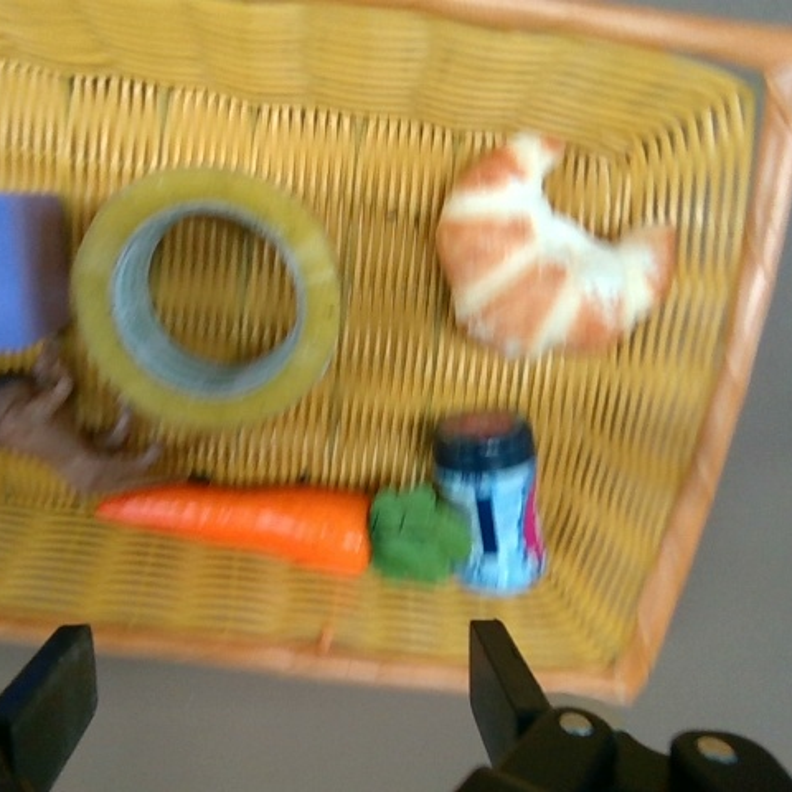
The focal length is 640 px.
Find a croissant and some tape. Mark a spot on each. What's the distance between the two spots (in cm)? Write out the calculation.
Croissant: at (540, 287), depth: about 26.0 cm
Tape: at (183, 388), depth: about 28.4 cm
Gap across the image: about 15.6 cm
Depth gap = 28.4 - 26.0 = 2.4 cm
Straight-line distance = sqrt(gap across the image^2 + depth gap^2) = sqrt(15.6^2 + 2.4^2) = 15.8 cm
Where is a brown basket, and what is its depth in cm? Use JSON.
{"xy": [357, 106], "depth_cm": 27.8}
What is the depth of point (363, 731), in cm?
38.5
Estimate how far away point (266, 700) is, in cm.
37.9
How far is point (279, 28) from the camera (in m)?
0.23
